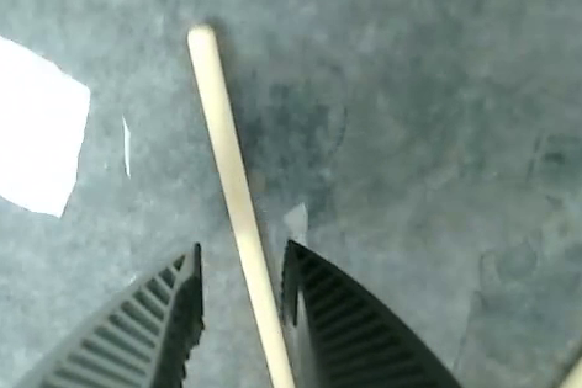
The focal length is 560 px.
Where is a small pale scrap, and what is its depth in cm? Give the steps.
Pixel: (15, 134)
Edges: (3, 196), (30, 50)
Apparent size = sqrt((30 - 3)**2 + (196 - 50)**2) = 148 px
Physical size ~ 3.6 cm
Depth = focal length * physical size / apparent size = 560 * 3.6 / 148 = 13.6 cm
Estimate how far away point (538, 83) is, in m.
0.127
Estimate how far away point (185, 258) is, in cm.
11.9
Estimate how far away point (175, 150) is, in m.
0.130
